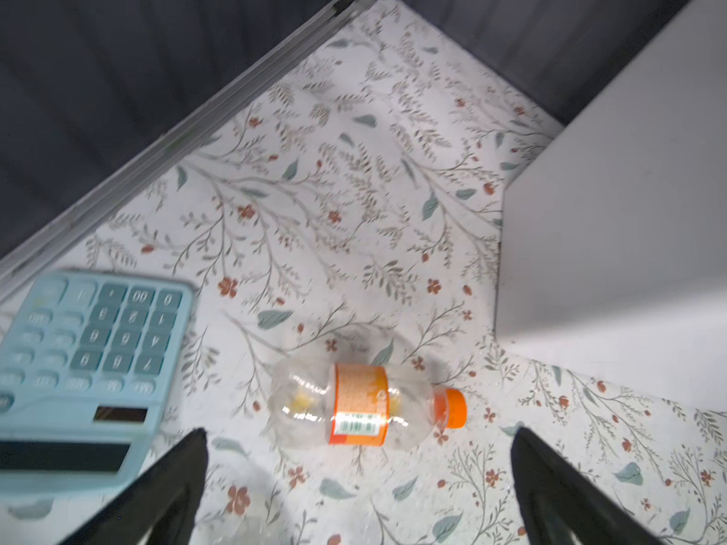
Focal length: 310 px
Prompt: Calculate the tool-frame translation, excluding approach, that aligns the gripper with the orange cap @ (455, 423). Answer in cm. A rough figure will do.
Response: 8cm right, then 13cm down.

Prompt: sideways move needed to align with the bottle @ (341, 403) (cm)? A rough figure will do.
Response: 1cm left.

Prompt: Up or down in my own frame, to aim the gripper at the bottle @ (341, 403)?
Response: Down.

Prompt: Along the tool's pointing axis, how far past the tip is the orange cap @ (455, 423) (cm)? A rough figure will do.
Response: Approx. 11cm.

